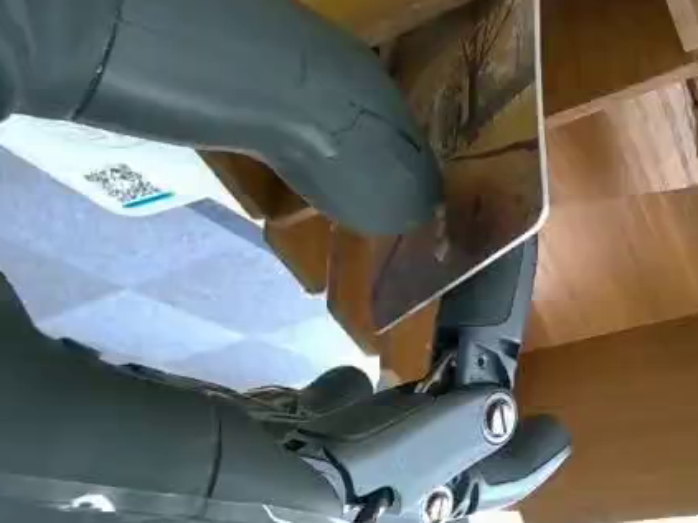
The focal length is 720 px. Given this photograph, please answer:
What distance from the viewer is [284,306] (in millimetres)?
2384

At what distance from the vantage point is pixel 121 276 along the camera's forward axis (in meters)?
2.210

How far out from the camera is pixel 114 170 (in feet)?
0.824

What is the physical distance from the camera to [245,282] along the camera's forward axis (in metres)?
2.249

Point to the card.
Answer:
[467,149]
